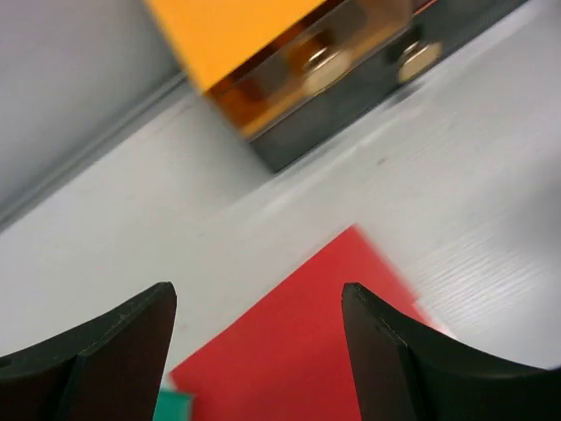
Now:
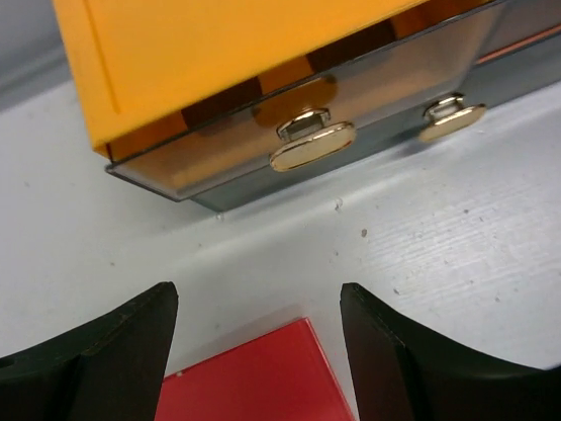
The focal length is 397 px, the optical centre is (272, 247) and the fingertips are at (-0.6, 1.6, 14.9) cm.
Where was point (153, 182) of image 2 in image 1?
[235, 130]
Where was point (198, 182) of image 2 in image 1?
[262, 128]
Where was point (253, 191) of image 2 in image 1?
[296, 146]
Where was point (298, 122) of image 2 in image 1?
[314, 60]
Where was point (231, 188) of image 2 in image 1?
[283, 138]
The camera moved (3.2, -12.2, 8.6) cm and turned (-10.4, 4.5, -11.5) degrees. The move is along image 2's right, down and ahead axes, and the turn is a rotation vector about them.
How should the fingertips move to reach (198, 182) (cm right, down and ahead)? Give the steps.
In image 1: (262, 128)
Lens distortion: small
Without the rotation = (262, 128) rotated by (10.4, -4.5, 11.5) degrees = (262, 41)
Disparity in y = 41 - 182 = -141 px
Pixels from centre = 41 - 247 = -206 px
Depth = (focal length × move down - pixels from centre × move ahead) / disparity = (397 × (-12.2) - (-206) × 8.6) / (-141) = (-4843.4 - (-1771.6)) / (-141) = -3071.8 / (-141) = 21.8 cm
Right of the camera = (x - centre x) × depth / focal length = (198 - 272) × 21.8 / 397 = -4.1 cm
Down from the camera = (y - centre y) × depth / focal length = (182 - 247) × 21.8 / 397 = -3.6 cm
Offset = (right, down, depth) - fingertips = (-4.1, -3.6, 21.8) - (-0.6, 1.6, 14.9) = (-3.5, -5.2, 6.9) cm
Between the fingers? no
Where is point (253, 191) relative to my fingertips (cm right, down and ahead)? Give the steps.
In image 1: (296, 146)
Lens distortion: small
Without the rotation = (296, 146) rotated by (10.4, -4.5, 11.5) degrees = (294, 70)
Disparity in y = 70 - 191 = -121 px
Pixels from centre = 70 - 247 = -177 px
Depth = (focal length × move down - pixels from centre × move ahead) / disparity = (397 × (-12.2) - (-177) × 8.6) / (-121) = (-4843.4 - (-1522.2)) / (-121) = -3321.2 / (-121) = 27.4 cm
Right of the camera = (x - centre x) × depth / focal length = (253 - 272) × 27.4 / 397 = -1.3 cm
Down from the camera = (y - centre y) × depth / focal length = (191 - 247) × 27.4 / 397 = -3.9 cm
Offset = (right, down, depth) - fingertips = (-1.3, -3.9, 27.4) - (-0.6, 1.6, 14.9) = (-0.7, -5.5, 12.5) cm
Between the fingers? no
